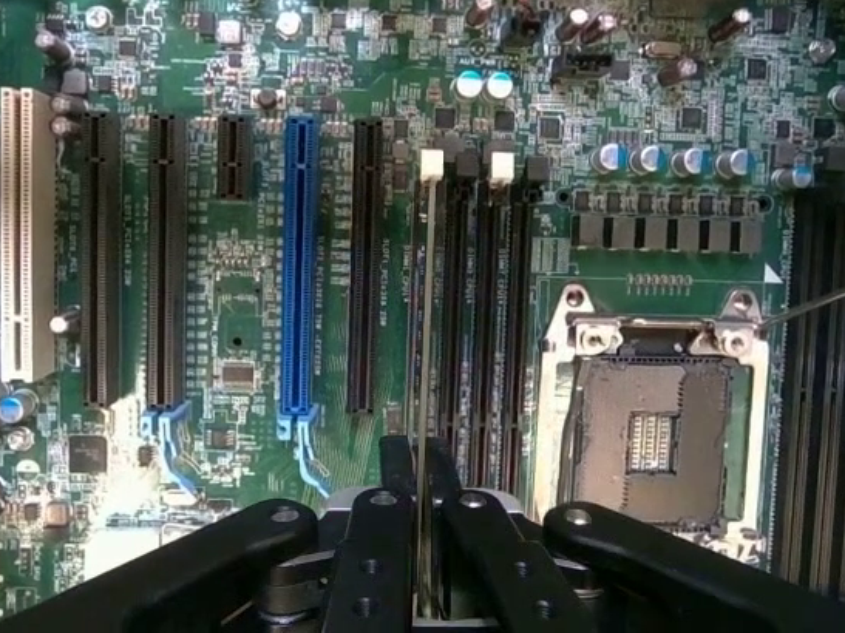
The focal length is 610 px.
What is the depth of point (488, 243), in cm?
19.1
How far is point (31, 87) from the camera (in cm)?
18.7
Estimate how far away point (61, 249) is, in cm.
19.0
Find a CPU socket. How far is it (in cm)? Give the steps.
Position in the image: (657, 433)
Edge pixels: (538, 401), (767, 415)
Size in the image = sqrt((767 - 538)^2 + (415 - 401)^2) = 229 px
Real size ≈ 7.7 cm
Depth = focal length * real size / size in the image = 610 * 7.7 / 229 = 20.5 cm
